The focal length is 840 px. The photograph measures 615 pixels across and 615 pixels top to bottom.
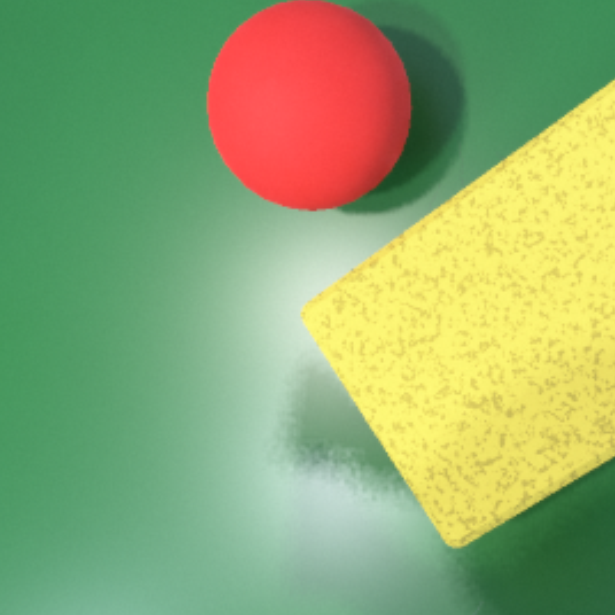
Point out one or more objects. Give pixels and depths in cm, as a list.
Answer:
- ball (308, 104): 15.9 cm
- sponge (581, 297): 15.5 cm

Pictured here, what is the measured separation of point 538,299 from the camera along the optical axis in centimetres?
15.8

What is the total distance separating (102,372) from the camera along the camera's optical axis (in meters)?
0.223

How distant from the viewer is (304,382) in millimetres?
204

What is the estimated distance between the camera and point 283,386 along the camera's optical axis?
0.206 m

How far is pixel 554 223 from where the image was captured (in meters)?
0.157

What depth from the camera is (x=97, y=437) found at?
0.736 ft

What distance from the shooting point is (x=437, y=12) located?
19.2 cm

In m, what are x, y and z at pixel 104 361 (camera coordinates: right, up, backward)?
(-0.052, -0.014, -0.223)

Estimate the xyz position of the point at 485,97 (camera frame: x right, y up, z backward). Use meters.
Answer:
(0.040, 0.047, -0.188)

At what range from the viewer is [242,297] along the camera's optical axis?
209mm
